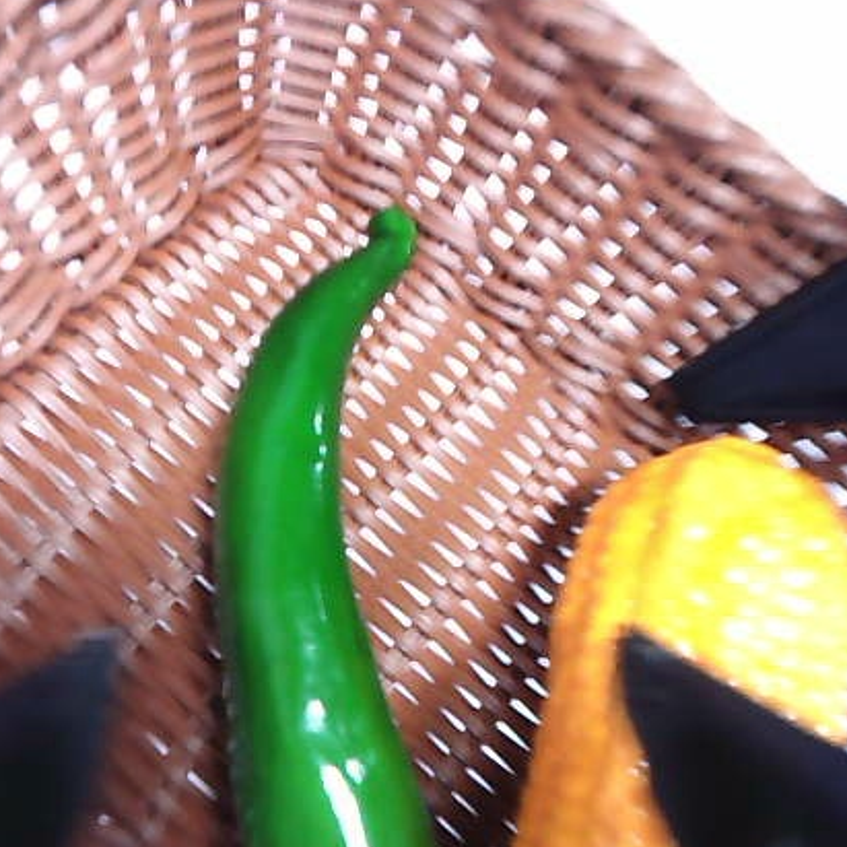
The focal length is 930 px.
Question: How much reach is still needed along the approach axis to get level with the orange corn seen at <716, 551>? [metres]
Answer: 0.043 m

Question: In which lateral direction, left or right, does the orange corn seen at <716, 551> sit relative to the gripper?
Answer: right

